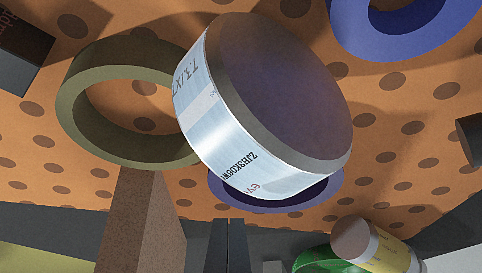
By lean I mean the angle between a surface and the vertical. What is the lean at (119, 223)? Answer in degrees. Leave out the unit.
0
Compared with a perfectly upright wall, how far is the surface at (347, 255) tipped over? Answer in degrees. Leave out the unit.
0
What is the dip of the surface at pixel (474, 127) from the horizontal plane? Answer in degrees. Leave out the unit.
87
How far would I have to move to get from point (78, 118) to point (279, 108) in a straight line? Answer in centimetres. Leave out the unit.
13.4
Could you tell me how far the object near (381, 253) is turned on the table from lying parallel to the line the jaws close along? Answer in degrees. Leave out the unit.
43
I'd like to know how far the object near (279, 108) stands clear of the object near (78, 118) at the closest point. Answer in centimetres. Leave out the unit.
1.0
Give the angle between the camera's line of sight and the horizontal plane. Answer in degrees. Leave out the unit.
38
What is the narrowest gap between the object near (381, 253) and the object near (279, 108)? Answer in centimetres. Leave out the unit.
17.1
